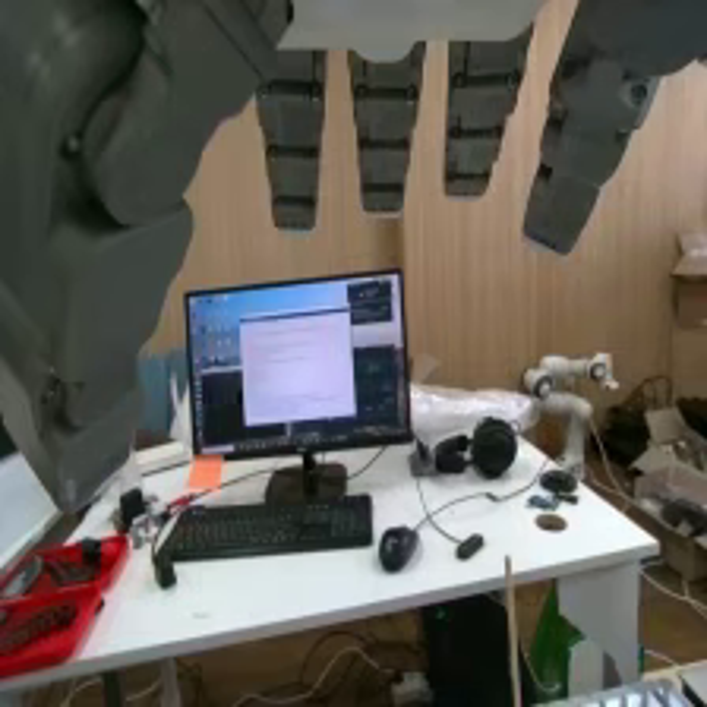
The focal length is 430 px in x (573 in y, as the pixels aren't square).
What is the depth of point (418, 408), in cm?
112.0
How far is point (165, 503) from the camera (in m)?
1.064
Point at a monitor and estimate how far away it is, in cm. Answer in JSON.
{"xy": [298, 367], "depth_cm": 105.8}
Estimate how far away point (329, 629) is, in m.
1.785
